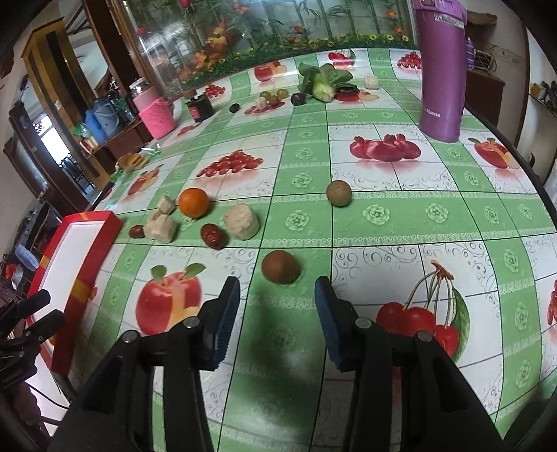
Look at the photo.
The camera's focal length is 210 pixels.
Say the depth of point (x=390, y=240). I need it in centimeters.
14.6 cm.
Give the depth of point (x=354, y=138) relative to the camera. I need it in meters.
It's roughly 0.239 m from the lens.
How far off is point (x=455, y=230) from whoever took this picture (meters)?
0.130 m.
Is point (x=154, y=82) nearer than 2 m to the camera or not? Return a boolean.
true
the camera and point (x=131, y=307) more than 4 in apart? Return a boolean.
true
